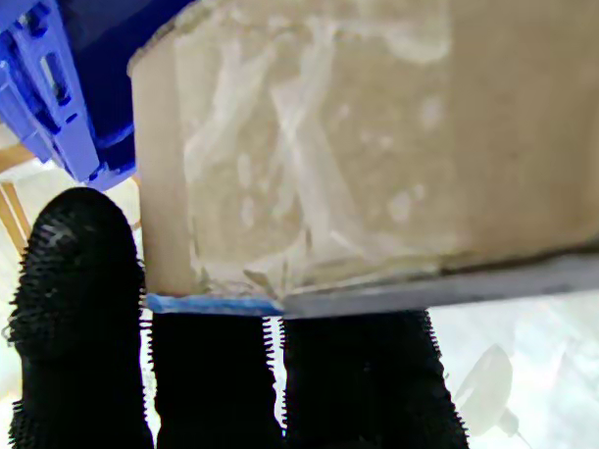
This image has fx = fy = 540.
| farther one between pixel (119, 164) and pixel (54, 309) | Pixel (119, 164). |
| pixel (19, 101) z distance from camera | 0.194 metres. |
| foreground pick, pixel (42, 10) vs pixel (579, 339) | Pixel (42, 10). |
